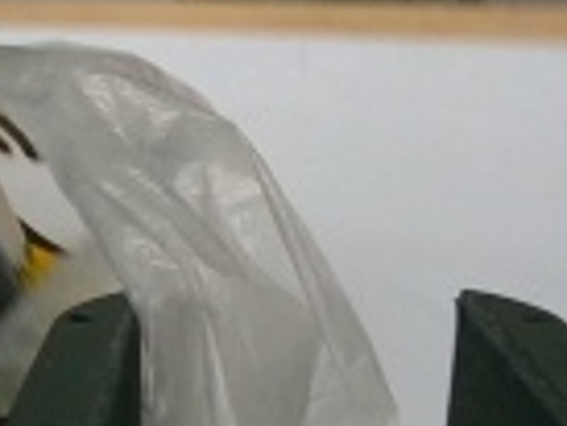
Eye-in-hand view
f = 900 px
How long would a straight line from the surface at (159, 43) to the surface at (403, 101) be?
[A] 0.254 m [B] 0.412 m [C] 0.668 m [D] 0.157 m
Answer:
[D]
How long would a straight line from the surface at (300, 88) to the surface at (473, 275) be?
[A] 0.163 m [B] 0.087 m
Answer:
[A]
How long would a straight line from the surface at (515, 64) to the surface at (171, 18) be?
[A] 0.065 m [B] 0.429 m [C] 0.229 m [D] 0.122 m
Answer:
[C]
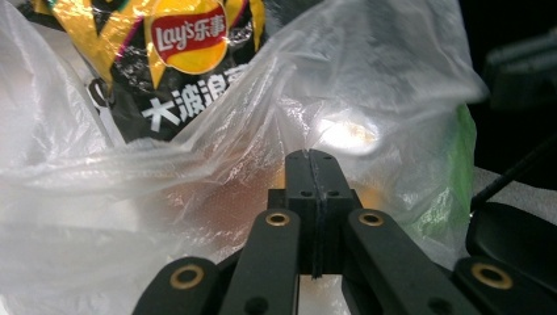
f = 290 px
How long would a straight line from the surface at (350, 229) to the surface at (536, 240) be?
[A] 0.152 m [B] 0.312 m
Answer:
[B]
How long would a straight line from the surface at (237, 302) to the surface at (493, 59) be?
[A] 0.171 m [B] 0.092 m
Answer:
[A]
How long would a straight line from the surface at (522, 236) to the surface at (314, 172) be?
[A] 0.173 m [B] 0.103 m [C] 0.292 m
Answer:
[C]
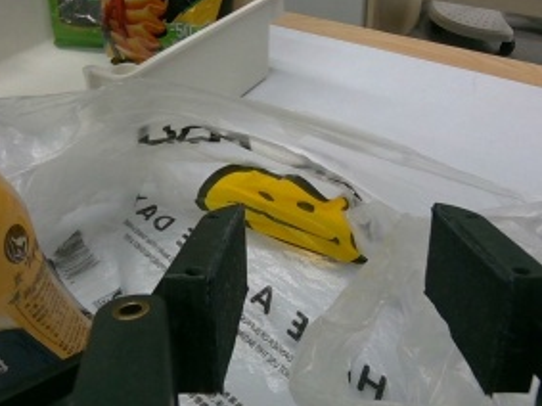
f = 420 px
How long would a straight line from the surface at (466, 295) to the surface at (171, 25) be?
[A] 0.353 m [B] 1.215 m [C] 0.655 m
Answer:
[A]
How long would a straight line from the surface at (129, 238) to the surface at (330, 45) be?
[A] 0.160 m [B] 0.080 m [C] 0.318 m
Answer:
[C]
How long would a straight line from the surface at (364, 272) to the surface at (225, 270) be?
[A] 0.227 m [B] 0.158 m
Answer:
[B]
